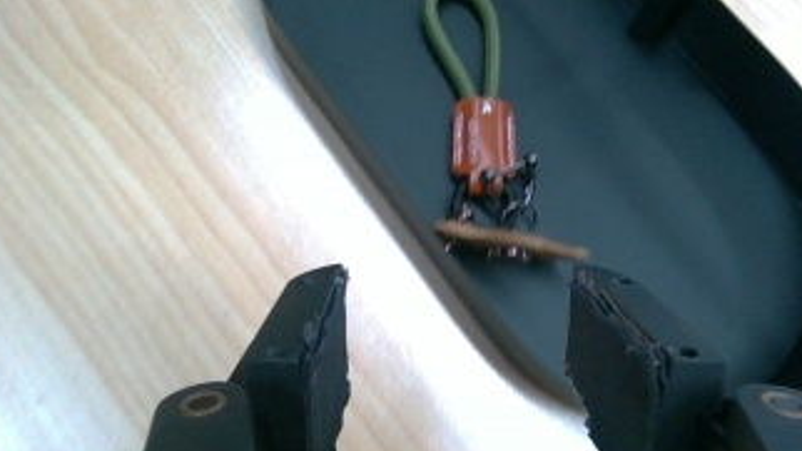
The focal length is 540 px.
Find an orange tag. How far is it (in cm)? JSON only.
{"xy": [484, 120], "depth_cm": 22.2}
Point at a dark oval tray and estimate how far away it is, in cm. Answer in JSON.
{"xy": [701, 183], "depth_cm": 22.9}
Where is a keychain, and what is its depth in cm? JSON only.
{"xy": [496, 175], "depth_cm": 21.6}
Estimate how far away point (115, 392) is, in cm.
19.6
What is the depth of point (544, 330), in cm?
21.0
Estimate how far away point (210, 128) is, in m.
0.223
